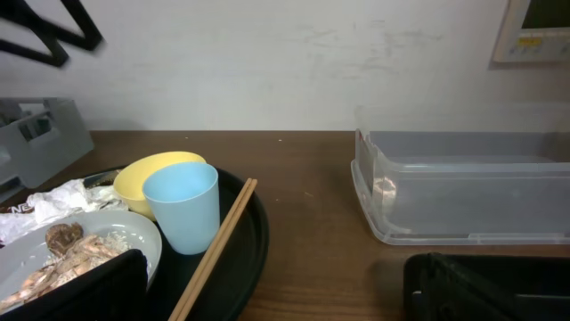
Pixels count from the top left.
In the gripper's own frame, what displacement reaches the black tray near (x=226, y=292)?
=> Left: 5.5 cm; down: 16.3 cm; forward: 12.9 cm
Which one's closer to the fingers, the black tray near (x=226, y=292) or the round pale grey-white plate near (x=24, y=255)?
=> The black tray
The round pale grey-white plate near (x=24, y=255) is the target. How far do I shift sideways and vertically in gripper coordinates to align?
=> Left: 28.9 cm; down: 15.9 cm
